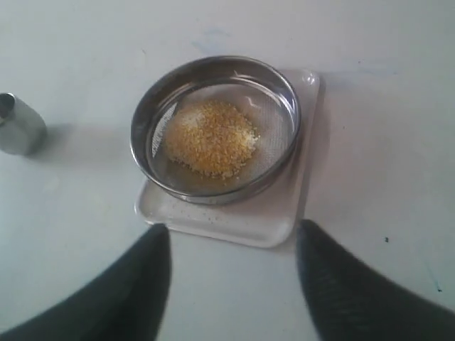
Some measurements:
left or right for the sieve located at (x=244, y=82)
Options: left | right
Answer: right
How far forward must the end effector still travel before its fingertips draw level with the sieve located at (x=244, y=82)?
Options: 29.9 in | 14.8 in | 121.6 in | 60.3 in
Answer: 14.8 in
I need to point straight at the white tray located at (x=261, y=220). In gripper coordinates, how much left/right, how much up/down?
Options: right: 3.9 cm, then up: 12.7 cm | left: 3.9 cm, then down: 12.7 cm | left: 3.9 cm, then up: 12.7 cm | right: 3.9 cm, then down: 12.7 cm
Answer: right: 3.9 cm, then down: 12.7 cm
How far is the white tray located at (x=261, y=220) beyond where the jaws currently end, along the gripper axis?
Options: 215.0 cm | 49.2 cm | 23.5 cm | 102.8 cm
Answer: 23.5 cm
